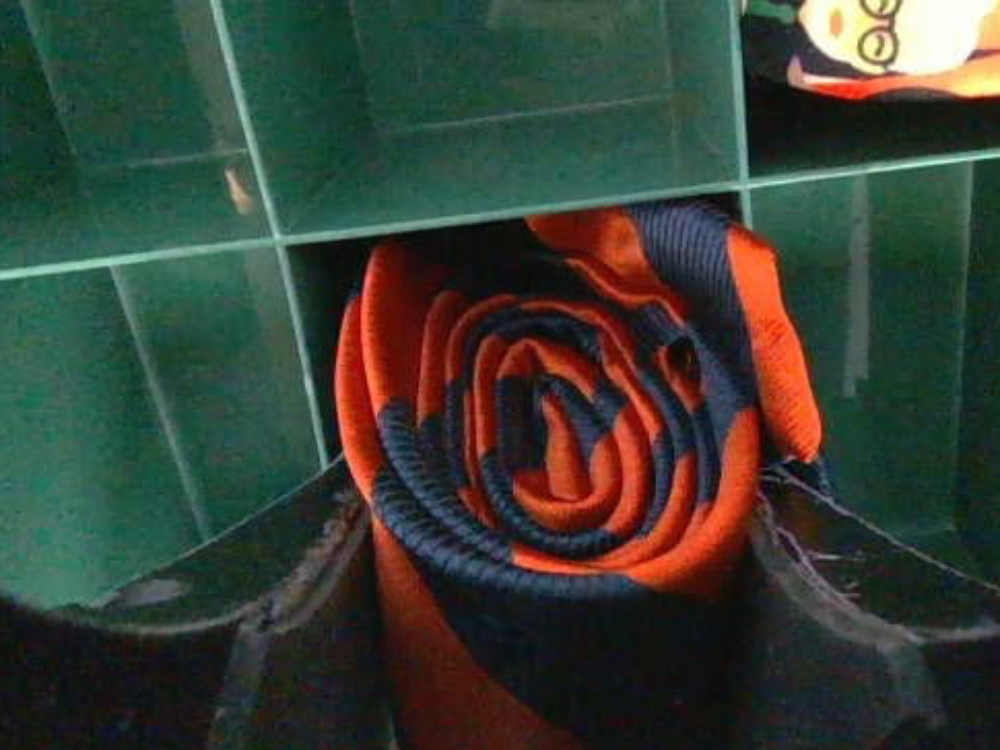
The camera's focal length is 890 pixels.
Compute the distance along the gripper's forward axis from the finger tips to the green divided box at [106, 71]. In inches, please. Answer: 2.4 in.
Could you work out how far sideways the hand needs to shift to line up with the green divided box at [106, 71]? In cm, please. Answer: Close to 8.7 cm left.
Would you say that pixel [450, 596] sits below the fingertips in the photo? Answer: Yes.
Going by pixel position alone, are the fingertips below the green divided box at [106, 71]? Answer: Yes.
